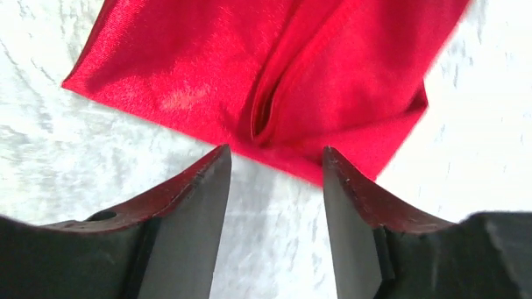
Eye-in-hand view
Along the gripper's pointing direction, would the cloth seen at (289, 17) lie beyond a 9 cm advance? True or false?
false

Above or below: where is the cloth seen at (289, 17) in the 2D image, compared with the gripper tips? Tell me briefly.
In the 2D image, the cloth seen at (289, 17) is above the gripper tips.

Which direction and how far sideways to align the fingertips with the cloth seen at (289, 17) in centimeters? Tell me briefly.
It's 0.6 cm right.

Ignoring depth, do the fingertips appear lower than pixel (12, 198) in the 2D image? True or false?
False.

